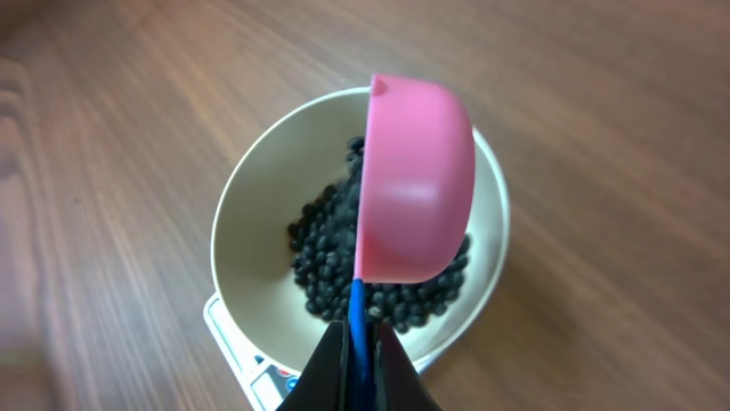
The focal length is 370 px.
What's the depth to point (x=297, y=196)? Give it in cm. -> Around 27.1 centimeters.
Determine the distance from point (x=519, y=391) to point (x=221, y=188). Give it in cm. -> Around 30.5 centimeters.
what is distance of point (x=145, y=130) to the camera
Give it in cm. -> Around 43.6 centimeters.
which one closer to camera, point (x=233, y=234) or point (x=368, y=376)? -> Point (x=368, y=376).
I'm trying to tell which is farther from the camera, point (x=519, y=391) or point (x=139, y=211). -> Point (x=139, y=211).
